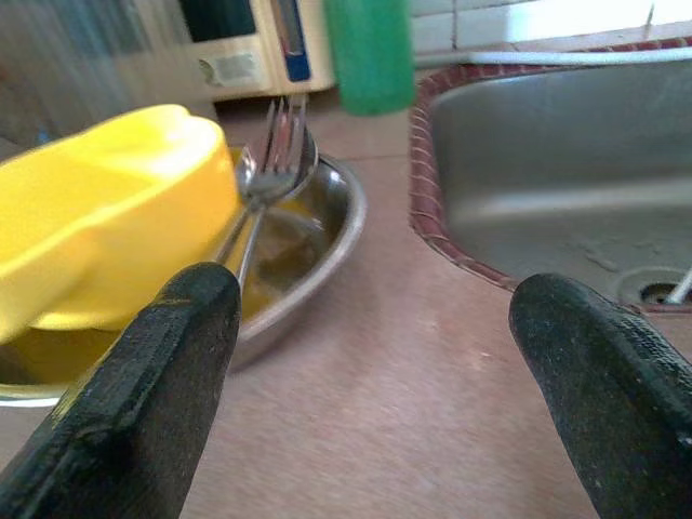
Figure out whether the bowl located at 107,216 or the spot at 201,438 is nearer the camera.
The spot at 201,438

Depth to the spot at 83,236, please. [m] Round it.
0.13 m

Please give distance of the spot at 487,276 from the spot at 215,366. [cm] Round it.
12 cm

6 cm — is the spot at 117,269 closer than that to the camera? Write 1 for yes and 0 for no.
0

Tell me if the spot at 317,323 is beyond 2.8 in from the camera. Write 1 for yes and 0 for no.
1

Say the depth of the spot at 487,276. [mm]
167 mm

